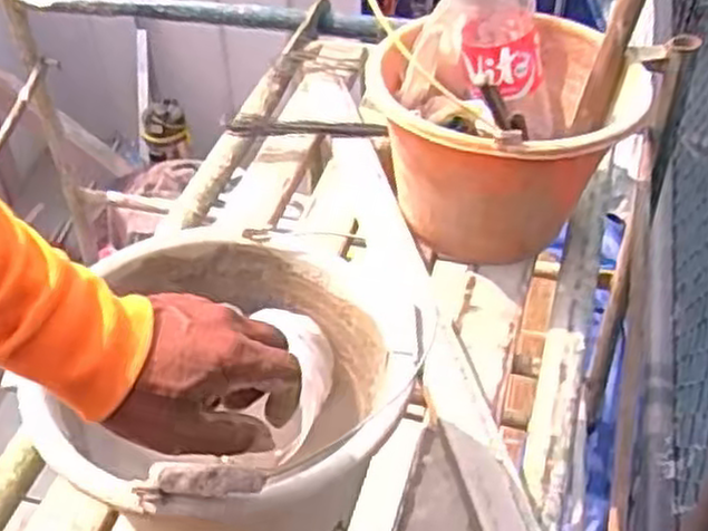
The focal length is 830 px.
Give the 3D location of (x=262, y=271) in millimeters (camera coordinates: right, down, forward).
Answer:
(-81, 6, 721)

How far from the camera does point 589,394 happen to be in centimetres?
183.2

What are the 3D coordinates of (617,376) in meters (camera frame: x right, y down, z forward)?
(0.542, 0.233, 1.804)

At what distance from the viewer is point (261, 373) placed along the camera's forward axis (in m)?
0.452

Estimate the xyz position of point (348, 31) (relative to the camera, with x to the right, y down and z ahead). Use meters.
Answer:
(-0.013, -0.385, 1.388)

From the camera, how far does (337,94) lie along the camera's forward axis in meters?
1.200

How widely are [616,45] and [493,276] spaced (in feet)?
0.881

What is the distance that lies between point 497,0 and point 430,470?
488 mm

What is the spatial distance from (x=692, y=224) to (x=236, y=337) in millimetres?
1454

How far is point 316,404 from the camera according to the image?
64.4 centimetres

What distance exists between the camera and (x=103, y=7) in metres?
1.550

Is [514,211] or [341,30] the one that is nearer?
[514,211]

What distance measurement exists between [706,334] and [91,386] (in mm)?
1314

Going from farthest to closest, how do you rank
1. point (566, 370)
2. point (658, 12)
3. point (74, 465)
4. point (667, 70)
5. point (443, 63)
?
point (658, 12), point (667, 70), point (443, 63), point (566, 370), point (74, 465)

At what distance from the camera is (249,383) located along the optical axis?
452 millimetres

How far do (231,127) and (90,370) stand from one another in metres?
0.743

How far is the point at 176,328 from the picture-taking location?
443 millimetres

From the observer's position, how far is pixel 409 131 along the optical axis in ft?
2.712

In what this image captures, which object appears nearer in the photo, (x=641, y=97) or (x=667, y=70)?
(x=641, y=97)

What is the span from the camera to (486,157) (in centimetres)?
81.1

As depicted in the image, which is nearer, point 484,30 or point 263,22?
point 484,30

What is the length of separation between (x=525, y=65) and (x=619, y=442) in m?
1.104

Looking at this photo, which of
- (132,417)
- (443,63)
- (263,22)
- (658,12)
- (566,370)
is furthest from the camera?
(658,12)
